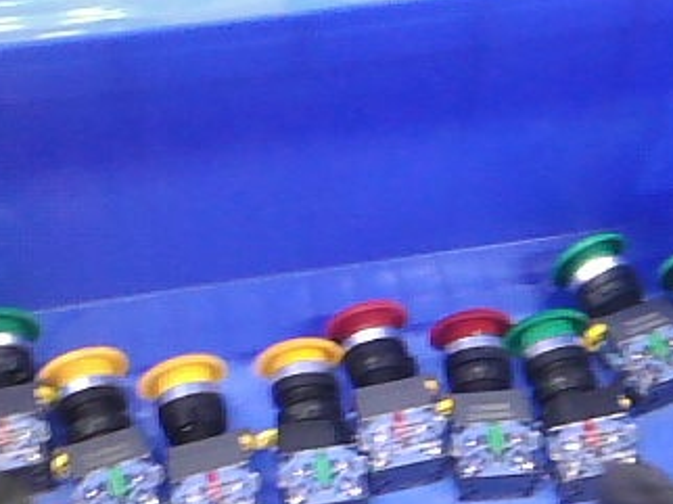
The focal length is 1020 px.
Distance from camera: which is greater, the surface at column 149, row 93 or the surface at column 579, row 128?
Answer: The surface at column 579, row 128
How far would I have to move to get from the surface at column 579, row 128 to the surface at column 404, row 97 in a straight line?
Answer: 8.8 cm
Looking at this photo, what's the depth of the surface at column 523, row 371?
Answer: 44.8 cm
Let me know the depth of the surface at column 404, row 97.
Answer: 41.9 cm
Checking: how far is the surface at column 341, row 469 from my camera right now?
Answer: 40.8 cm
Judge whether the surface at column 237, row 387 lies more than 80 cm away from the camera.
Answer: No
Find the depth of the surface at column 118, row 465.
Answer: 40.1 cm
